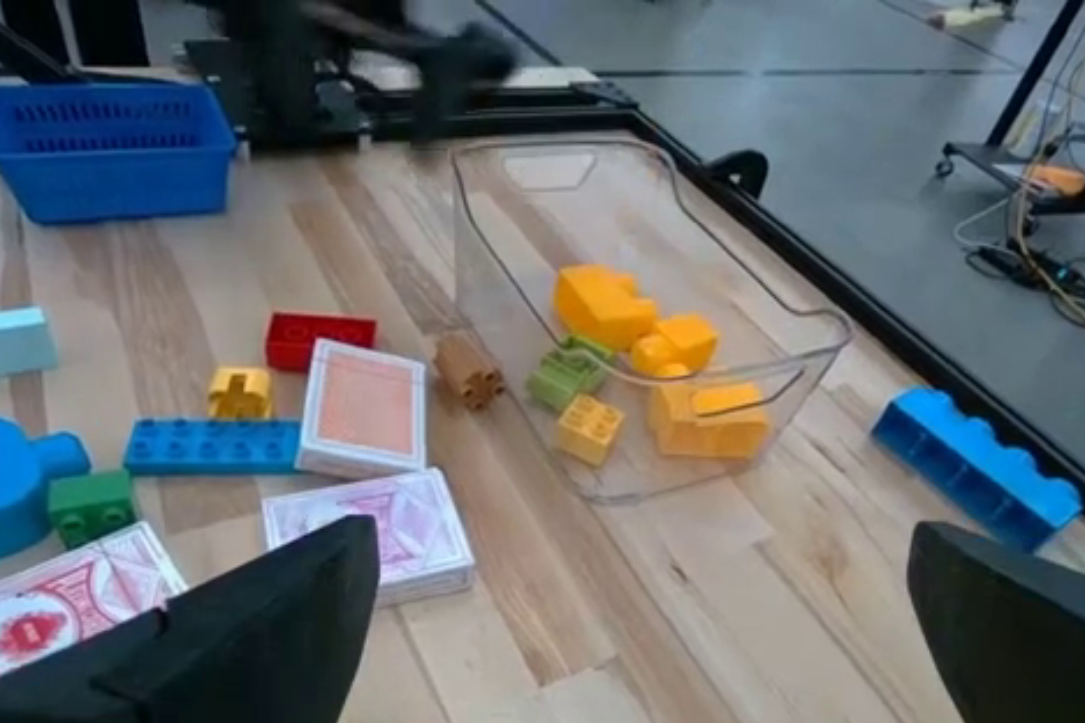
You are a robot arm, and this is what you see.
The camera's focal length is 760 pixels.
width of the blue brick @ 1023,501 in scene:
52 mm
the blue brick @ 1023,501 depth:
466 mm
